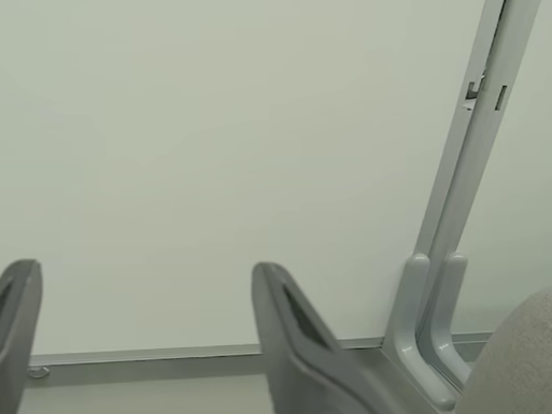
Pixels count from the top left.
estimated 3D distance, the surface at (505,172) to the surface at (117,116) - 58.3cm
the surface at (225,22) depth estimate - 65.1cm
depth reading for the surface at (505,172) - 89.8cm
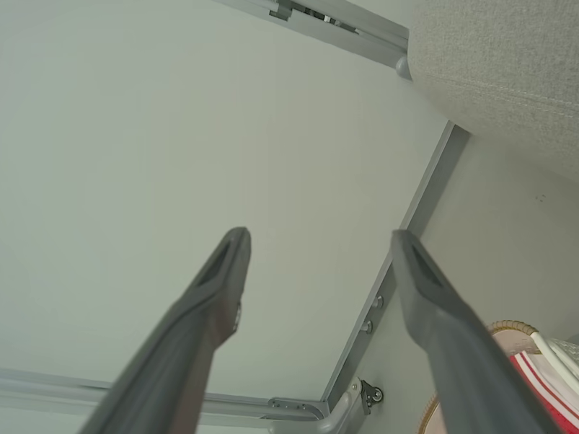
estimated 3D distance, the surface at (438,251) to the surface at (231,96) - 56.2cm
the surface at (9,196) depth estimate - 72.0cm
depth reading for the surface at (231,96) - 68.6cm
